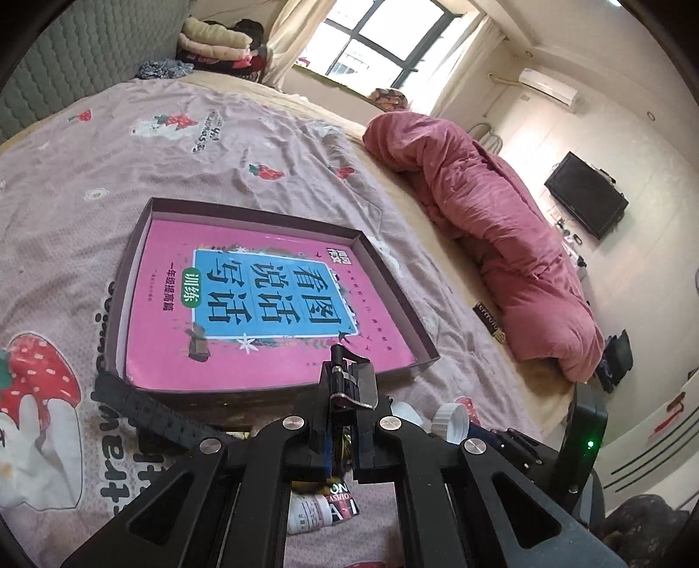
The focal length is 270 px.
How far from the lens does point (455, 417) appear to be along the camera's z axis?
0.216 meters

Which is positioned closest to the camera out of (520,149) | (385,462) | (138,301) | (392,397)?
(385,462)

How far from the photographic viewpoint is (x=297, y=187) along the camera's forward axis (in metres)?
0.471

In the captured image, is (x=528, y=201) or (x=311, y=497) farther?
(x=528, y=201)

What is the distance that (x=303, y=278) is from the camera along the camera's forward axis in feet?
1.026

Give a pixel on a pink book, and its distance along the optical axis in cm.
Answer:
(262, 297), 26.2 cm

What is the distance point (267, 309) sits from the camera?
25.4 centimetres

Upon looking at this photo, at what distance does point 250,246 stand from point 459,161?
2.565 feet

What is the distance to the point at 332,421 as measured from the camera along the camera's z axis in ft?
0.267

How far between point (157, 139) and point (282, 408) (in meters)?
0.513

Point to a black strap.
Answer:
(149, 411)

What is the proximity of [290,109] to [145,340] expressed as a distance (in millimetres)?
1247

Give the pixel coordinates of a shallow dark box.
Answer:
(131, 245)

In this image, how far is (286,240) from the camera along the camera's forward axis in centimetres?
34.8

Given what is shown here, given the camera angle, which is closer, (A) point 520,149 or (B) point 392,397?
(B) point 392,397

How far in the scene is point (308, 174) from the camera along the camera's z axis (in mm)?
540

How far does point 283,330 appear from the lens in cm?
24.7

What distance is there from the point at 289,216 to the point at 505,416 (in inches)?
16.99

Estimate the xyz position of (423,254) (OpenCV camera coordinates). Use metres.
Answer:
(0.175, -0.099, 0.575)

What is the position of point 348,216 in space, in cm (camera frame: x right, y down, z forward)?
(0.7, -14.8, 46.5)
